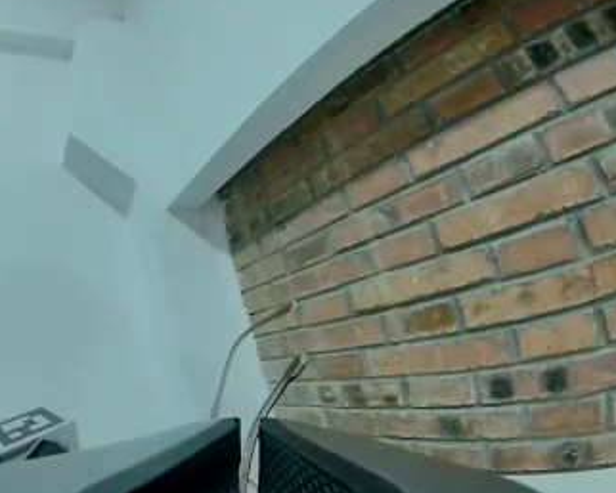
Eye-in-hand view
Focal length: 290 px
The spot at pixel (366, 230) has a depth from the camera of 52.0 centimeters.
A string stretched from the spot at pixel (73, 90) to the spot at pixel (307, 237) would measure 79.2 centimeters.
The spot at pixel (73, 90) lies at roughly 62.4 centimeters from the camera.
